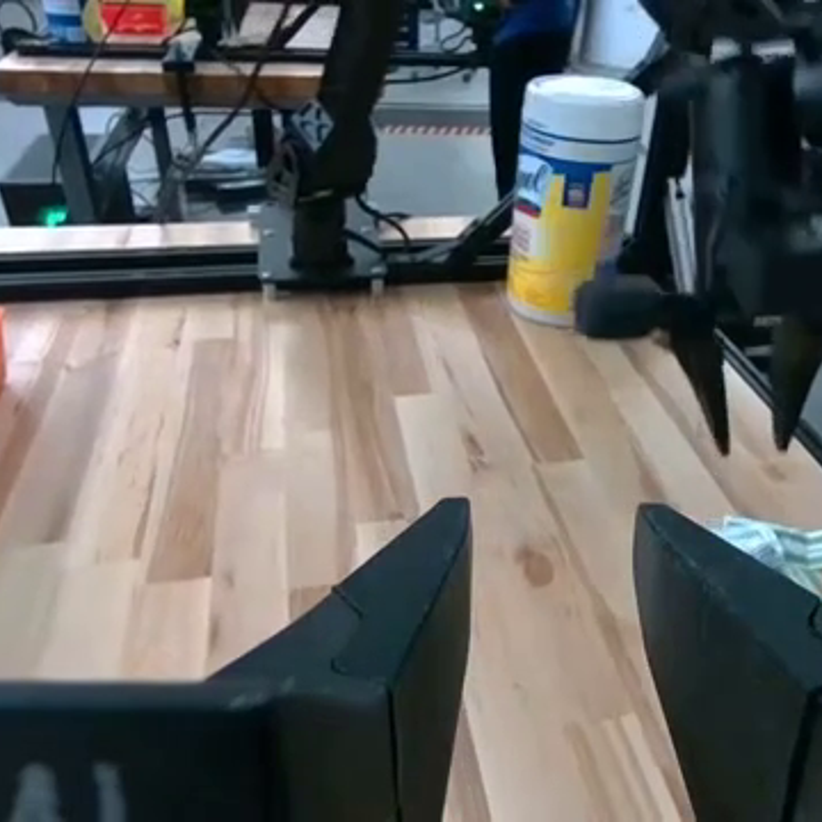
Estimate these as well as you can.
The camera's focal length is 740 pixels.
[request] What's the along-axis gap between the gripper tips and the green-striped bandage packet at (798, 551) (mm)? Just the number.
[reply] 339
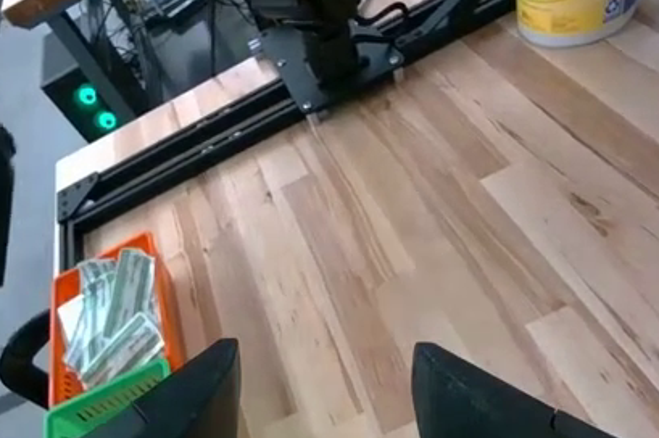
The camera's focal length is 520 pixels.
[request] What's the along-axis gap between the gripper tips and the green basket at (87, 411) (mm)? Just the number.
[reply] 260
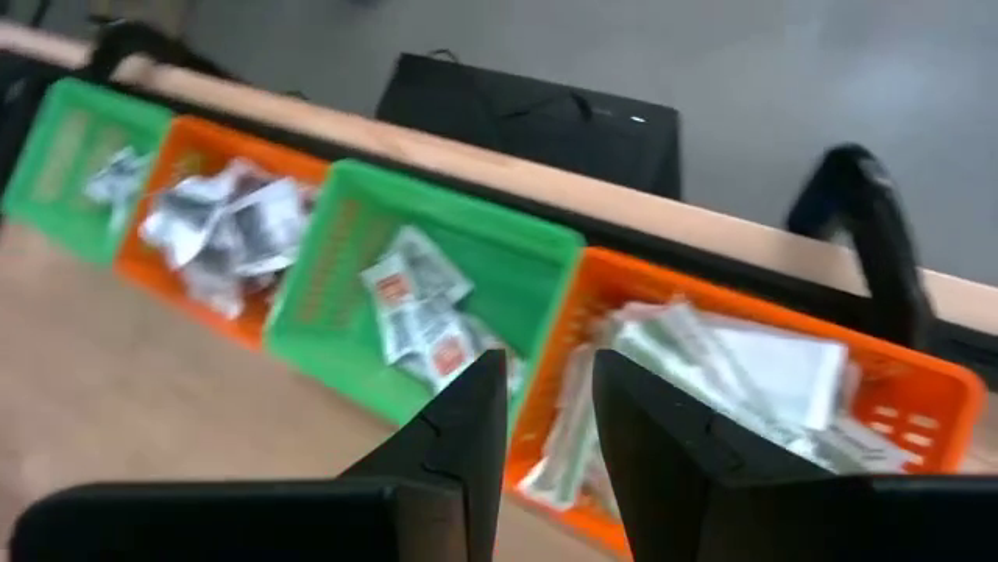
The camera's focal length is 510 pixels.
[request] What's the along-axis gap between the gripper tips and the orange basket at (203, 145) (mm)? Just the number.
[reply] 263
